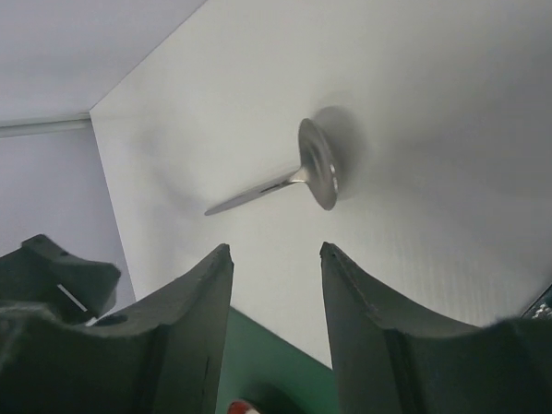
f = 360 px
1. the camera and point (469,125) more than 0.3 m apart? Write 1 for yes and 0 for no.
0
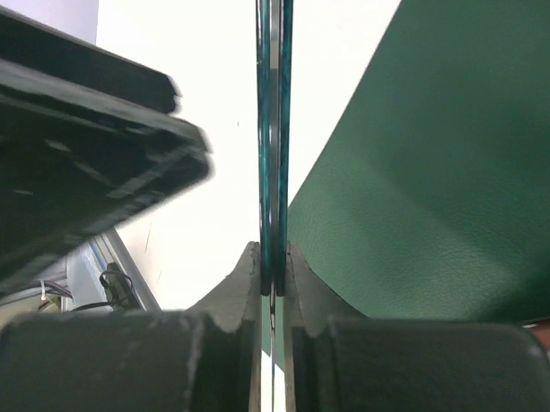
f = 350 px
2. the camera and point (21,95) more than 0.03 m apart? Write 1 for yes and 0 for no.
1
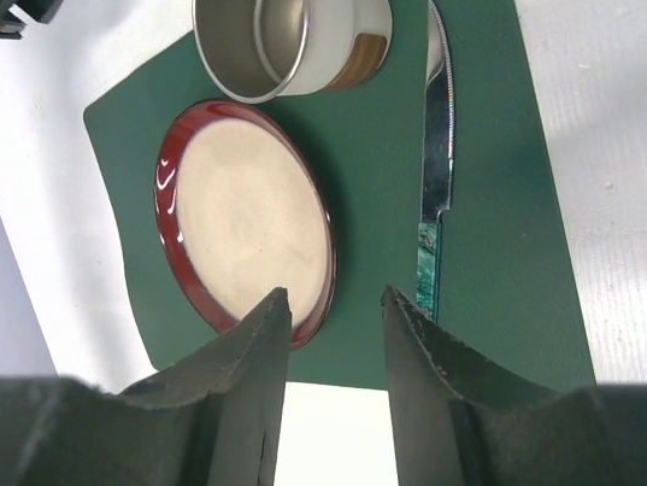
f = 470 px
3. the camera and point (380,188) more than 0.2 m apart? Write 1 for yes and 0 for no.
1
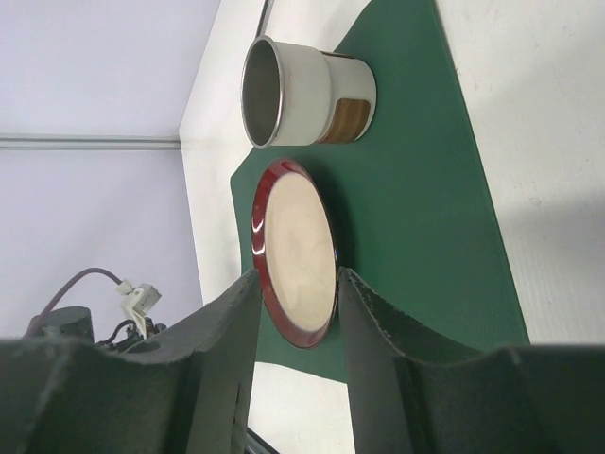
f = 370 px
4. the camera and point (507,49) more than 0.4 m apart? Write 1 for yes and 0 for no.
0
